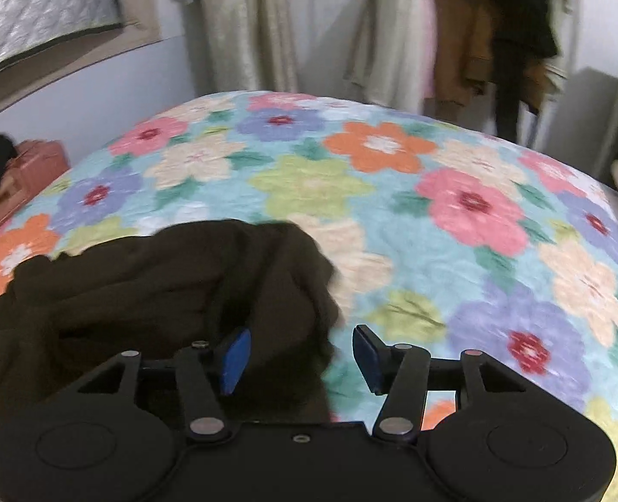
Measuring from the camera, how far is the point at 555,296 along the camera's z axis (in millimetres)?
260

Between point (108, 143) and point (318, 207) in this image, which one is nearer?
point (318, 207)

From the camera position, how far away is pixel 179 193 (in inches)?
15.49

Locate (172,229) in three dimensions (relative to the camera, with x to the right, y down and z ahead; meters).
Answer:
(-0.113, -0.018, 0.249)

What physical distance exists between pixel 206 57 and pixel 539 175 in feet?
3.938

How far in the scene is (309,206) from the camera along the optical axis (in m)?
0.369

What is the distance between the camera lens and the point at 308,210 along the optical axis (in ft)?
1.193

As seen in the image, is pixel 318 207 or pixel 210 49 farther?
pixel 210 49

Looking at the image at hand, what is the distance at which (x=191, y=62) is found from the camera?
1.064 m

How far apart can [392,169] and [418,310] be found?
0.236 meters

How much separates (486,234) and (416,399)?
1.036 feet

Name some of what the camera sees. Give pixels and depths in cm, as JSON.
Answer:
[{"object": "quilt", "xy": [457, 229], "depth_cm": 32.7}, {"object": "garment", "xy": [169, 289], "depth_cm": 22.6}, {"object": "rack", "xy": [491, 35], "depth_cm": 58.2}]

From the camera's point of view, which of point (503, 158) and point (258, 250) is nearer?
point (258, 250)

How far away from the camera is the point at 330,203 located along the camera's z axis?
373mm

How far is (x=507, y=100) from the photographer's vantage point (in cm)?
66.7

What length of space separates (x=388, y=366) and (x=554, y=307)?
0.273 meters

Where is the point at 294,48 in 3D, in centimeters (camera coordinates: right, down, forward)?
(-5.4, -81.5, 110.3)

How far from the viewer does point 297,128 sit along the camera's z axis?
0.520 meters
